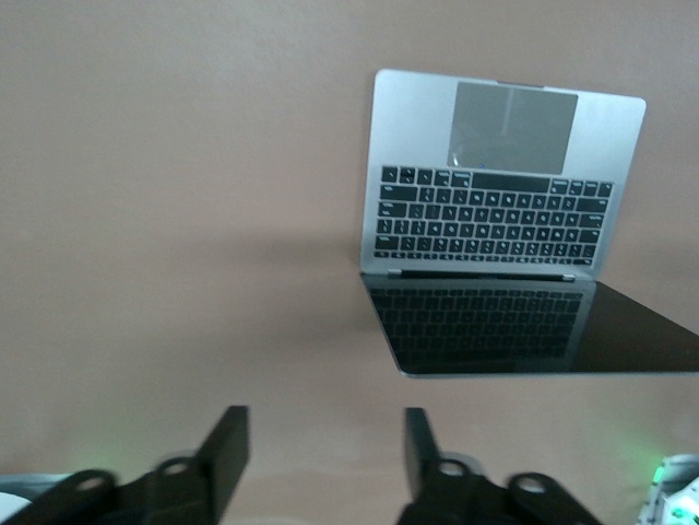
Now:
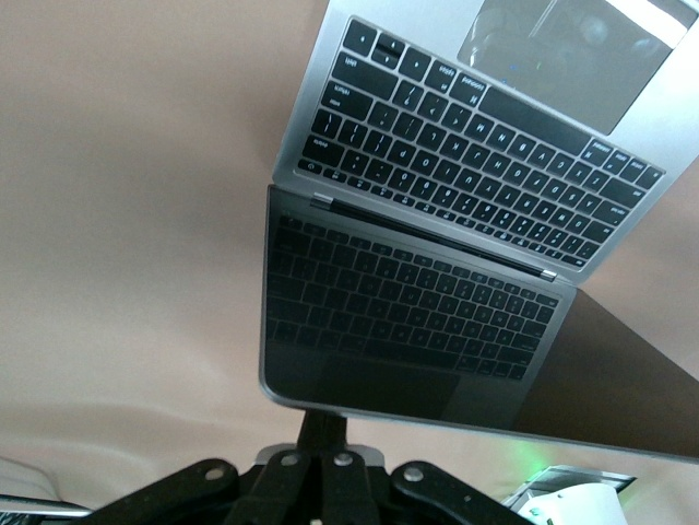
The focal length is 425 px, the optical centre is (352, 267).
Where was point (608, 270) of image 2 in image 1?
[614, 261]
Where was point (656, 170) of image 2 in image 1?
[606, 183]
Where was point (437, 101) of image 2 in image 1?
[444, 192]
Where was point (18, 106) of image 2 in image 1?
[215, 272]
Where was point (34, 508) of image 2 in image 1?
out of view
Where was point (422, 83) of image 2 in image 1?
[432, 185]
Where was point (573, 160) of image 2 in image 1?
[546, 196]
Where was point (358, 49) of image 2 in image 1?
[390, 180]
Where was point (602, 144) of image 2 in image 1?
[560, 181]
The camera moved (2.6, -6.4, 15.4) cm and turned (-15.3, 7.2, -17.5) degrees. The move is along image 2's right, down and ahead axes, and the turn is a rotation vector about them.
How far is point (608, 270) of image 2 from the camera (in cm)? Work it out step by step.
In image 1: (614, 261)
Lens distortion: small
Corrected for the turn = (614, 261) rotated by (15.3, -7.2, 17.5) degrees = (556, 219)
Parallax in x = 556 - 608 = -52 px
Pixels from centre = 556 - 352 = 204 px
Depth = (focal length · move right - pixels from centre · move ahead) / parallax = (425 · 2.6 - 204 · 15.4) / (-52) = (1105 - 3141.6) / (-52) = -2036.6 / (-52) = 39.2 cm
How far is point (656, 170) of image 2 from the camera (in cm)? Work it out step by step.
In image 1: (606, 183)
Lens distortion: small
Corrected for the turn = (606, 183) rotated by (15.3, -7.2, 17.5) degrees = (582, 144)
Parallax in x = 582 - 656 = -74 px
Pixels from centre = 582 - 352 = 230 px
Depth = (focal length · move right - pixels from centre · move ahead) / parallax = (425 · 2.6 - 230 · 15.4) / (-74) = (1105 - 3542) / (-74) = -2437 / (-74) = 32.9 cm
